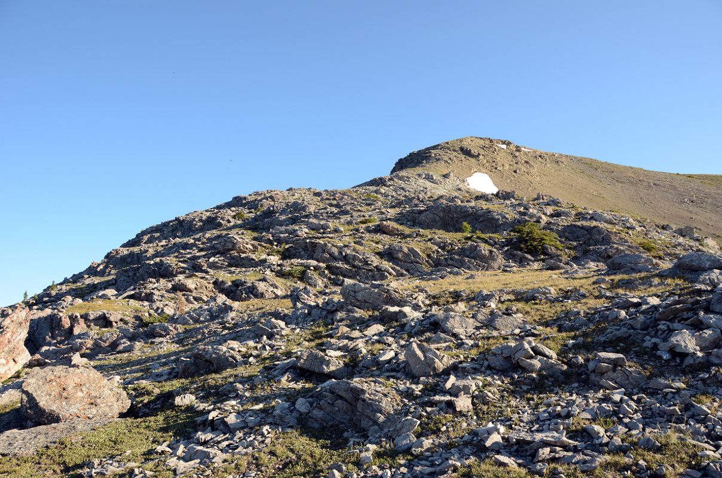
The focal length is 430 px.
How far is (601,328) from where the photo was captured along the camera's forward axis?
685 inches

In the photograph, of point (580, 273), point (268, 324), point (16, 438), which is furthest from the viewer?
point (580, 273)

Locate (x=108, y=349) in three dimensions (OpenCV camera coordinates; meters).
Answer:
(-17.55, 7.71, 29.72)

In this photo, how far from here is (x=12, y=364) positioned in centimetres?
2734

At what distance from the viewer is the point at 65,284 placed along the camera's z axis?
207 ft

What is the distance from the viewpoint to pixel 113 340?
1210 inches

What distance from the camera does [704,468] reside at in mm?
9141

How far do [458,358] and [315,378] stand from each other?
5820 millimetres

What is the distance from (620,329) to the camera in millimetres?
16828

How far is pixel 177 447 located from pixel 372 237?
46.8 meters

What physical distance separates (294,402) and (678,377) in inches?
493

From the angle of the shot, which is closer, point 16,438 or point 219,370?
point 16,438

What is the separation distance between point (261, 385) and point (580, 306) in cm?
1535

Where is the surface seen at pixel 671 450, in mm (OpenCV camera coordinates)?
(7178, 4898, 9883)

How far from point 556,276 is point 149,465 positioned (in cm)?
2839

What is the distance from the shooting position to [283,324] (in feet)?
82.7

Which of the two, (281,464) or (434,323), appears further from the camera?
(434,323)

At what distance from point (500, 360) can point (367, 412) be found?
5436 millimetres

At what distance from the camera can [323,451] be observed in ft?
41.3

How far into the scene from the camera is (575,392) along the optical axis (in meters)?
13.6

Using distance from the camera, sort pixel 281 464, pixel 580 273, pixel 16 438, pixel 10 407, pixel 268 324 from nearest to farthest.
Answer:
pixel 281 464 < pixel 16 438 < pixel 10 407 < pixel 268 324 < pixel 580 273

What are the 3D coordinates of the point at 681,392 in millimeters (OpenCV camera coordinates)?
(9124, 4387, 12188)
